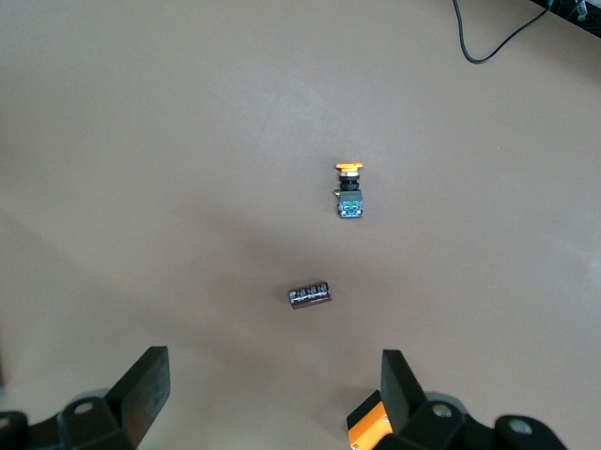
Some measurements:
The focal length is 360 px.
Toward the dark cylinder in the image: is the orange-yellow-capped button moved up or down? Down
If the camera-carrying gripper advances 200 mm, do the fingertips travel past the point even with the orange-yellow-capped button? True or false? False
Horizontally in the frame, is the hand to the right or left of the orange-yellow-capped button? Left
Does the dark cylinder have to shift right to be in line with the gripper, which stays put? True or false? False
